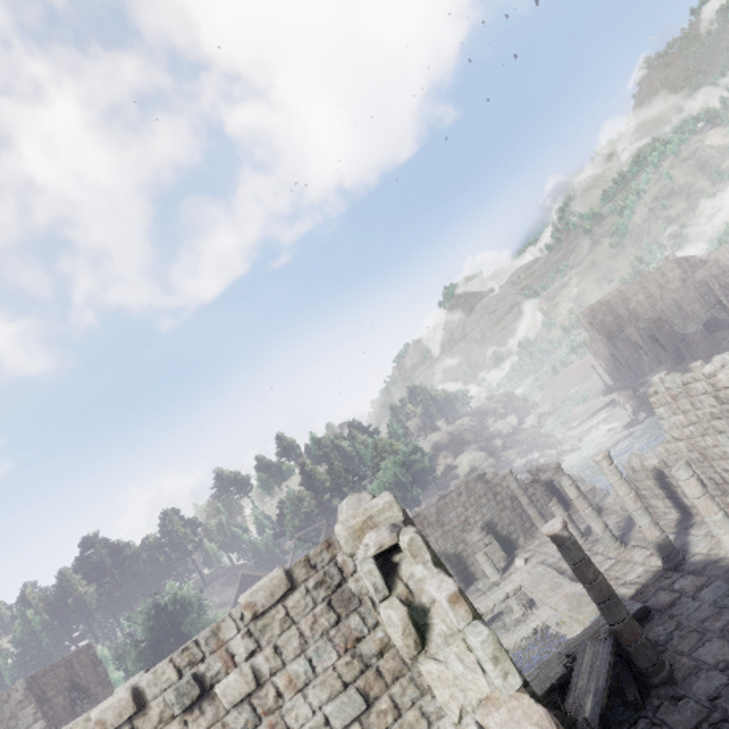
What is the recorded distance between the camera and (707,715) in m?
8.76

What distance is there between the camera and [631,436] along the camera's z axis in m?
48.6

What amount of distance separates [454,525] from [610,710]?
1641cm

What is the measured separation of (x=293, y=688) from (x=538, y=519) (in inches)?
775

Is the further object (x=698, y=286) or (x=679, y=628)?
(x=698, y=286)

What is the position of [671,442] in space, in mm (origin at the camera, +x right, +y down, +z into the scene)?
(10127, 2643, 15669)

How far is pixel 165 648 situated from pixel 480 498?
29166 mm

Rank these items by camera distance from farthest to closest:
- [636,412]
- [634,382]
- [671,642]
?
1. [634,382]
2. [636,412]
3. [671,642]

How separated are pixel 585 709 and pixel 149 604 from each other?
3952cm

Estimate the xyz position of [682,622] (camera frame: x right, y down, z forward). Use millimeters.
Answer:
(7975, 6484, 11682)

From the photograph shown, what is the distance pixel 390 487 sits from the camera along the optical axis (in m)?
65.8

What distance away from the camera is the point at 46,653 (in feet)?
225

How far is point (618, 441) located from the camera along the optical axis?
50.1 meters

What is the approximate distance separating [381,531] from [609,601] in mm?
8441

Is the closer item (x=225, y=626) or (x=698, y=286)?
(x=225, y=626)

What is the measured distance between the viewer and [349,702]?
7.51 m

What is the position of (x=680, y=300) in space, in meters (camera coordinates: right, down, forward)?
(47.44, -9.25, 72.05)

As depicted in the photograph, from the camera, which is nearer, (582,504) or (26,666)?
(582,504)

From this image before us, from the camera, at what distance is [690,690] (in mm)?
9582

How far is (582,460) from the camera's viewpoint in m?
52.0

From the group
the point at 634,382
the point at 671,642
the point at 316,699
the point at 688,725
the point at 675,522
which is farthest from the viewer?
the point at 634,382

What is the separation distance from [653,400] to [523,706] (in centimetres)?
1441

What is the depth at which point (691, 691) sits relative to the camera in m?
9.51
